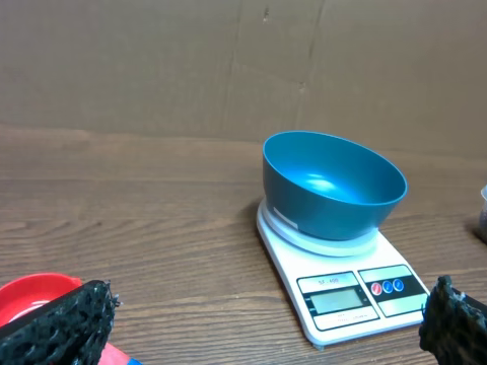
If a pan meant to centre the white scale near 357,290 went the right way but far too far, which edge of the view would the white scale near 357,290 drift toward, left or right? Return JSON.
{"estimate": "left"}
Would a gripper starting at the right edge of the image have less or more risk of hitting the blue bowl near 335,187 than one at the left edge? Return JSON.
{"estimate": "more"}
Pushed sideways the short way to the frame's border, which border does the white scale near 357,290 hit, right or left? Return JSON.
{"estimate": "right"}
